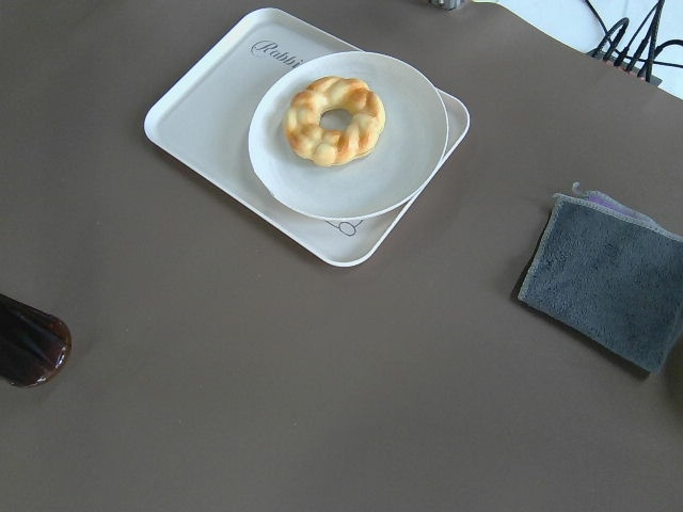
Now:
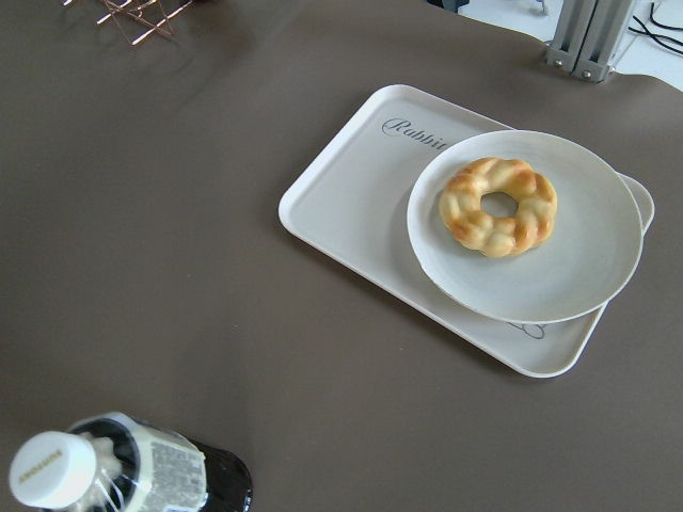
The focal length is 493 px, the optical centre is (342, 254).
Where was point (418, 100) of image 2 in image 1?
[287, 24]
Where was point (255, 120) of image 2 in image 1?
[139, 40]
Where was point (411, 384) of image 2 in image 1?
[238, 272]
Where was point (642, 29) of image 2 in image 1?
out of view
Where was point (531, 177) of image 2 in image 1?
[364, 94]
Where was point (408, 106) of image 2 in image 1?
[277, 29]
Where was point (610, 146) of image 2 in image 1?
[450, 69]
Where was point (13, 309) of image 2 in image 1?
out of view
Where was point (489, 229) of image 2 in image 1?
[317, 140]
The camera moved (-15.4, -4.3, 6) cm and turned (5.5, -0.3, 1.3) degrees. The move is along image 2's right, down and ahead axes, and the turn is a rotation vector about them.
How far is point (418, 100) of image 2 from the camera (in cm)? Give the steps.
In image 1: (287, 24)
Lens distortion: small
With the camera's turn undone = (287, 24) rotated by (-5.5, 0.3, -1.3) degrees = (287, 81)
Parallax in x = 287 − 418 = -131 px
Pixels from centre = 287 − 342 = -55 px
Depth = (focal length × move right − pixels from centre × move ahead) ÷ parallax = (493 × (-15.4) − (-55) × 6) ÷ (-131) = (-7592.2 − (-330)) ÷ (-131) = -7262.2 ÷ (-131) = 55.4 cm
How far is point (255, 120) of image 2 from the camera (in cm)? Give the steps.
In image 1: (139, 40)
Lens distortion: small
With the camera's turn undone = (139, 40) rotated by (-5.5, 0.3, -1.3) degrees = (145, 99)
Parallax in x = 145 − 255 = -110 px
Pixels from centre = 145 − 342 = -197 px
Depth = (focal length × move right − pixels from centre × move ahead) ÷ parallax = (493 × (-15.4) − (-197) × 6) ÷ (-110) = (-7592.2 − (-1182)) ÷ (-110) = -6410.2 ÷ (-110) = 58.3 cm
